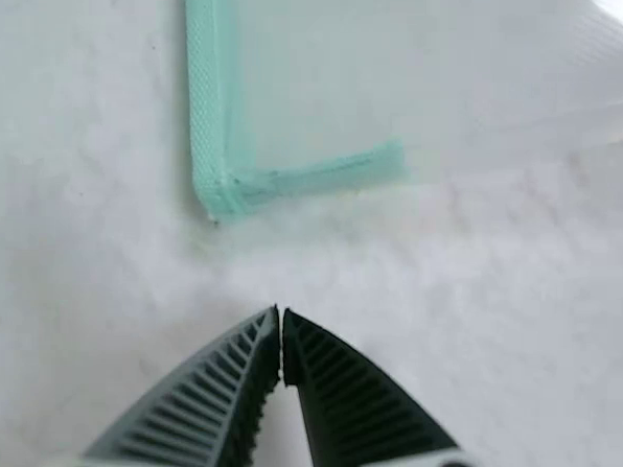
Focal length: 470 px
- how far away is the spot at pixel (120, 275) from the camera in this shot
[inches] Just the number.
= 6.3
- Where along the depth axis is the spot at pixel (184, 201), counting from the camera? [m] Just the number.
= 0.162
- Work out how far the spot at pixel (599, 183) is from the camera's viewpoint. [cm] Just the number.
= 14.3
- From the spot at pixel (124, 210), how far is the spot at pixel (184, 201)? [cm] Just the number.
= 2.2
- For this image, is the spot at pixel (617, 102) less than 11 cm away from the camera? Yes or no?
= No.
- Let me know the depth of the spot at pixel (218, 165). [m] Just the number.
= 0.152
